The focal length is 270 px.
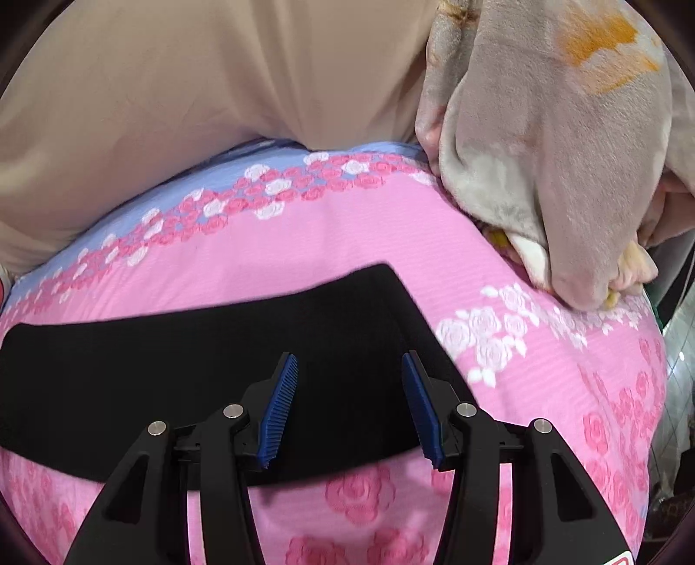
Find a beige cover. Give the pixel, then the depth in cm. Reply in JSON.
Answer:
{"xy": [195, 99], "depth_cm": 25.6}

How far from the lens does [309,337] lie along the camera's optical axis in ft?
0.563

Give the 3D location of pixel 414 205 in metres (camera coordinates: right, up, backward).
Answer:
(0.072, 0.095, -0.278)

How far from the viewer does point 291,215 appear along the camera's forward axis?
28.4 cm

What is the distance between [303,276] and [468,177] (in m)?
0.213

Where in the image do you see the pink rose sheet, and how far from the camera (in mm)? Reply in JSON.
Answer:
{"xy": [330, 234], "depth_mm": 254}

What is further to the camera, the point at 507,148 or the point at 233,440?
the point at 507,148

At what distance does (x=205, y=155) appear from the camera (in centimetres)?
35.7

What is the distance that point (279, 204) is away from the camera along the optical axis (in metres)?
0.304

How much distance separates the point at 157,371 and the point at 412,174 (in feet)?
1.160

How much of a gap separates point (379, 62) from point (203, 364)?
0.407m

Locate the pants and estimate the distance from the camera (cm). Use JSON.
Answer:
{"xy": [217, 370], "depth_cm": 16.0}

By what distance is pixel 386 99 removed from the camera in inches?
12.63

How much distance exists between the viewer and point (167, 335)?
0.180 m

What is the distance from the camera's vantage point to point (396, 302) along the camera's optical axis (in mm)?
182

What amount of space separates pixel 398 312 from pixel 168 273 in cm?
23.7

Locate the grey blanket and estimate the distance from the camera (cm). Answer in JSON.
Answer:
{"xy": [543, 152], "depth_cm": 19.3}

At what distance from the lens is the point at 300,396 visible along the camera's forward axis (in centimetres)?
14.6

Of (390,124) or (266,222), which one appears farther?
(390,124)

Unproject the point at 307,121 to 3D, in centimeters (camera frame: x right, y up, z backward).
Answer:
(-6.0, 25.0, -33.5)

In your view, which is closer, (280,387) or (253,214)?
(280,387)
